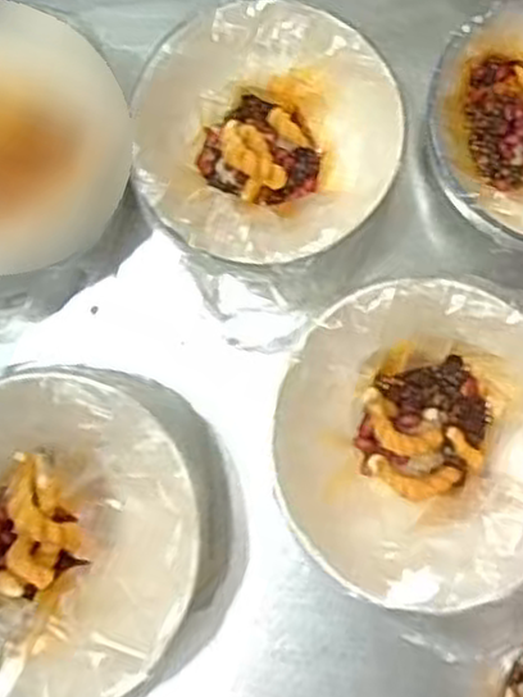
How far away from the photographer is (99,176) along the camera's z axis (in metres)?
0.579

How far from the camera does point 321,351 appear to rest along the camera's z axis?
50.4cm

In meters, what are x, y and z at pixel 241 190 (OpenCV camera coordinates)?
(-0.013, -0.106, 0.563)

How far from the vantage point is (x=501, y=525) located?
483mm

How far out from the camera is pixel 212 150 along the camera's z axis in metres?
0.570

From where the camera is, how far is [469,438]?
21.57 inches

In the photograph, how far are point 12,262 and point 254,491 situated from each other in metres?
0.213

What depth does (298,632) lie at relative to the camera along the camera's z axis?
58.1 centimetres

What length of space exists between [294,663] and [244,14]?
1.332 ft

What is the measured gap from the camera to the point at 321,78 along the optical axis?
550 millimetres

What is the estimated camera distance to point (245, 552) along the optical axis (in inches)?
23.19

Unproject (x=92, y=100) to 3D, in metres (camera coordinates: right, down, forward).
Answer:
(-0.118, -0.173, 0.584)

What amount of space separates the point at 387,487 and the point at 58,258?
250mm

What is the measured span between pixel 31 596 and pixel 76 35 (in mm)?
352

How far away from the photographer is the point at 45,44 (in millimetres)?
572

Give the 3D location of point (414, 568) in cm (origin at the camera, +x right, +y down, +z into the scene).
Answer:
(8.4, 11.3, 49.3)
